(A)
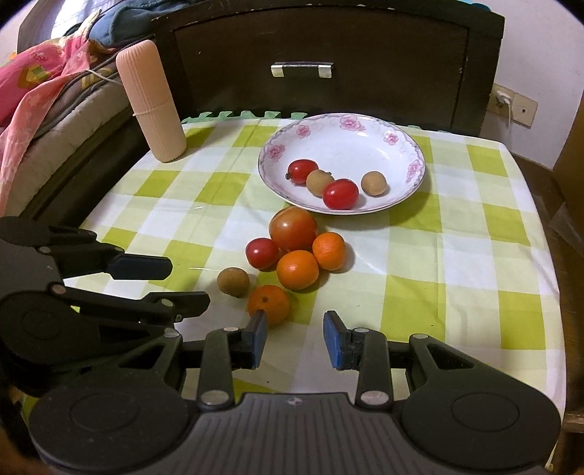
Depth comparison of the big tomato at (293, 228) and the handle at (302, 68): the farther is the handle.
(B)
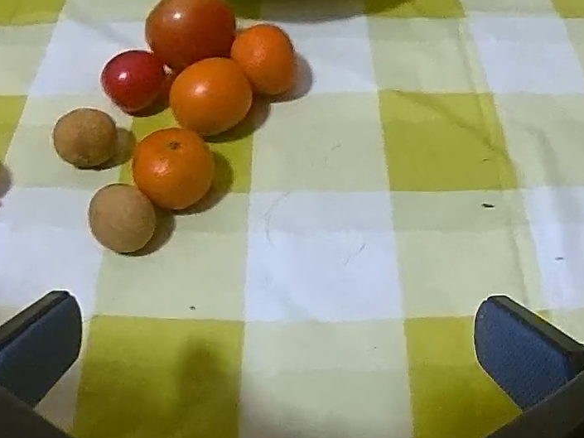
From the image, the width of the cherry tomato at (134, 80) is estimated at 3cm.
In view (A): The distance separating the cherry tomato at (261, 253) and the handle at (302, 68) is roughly 28cm.
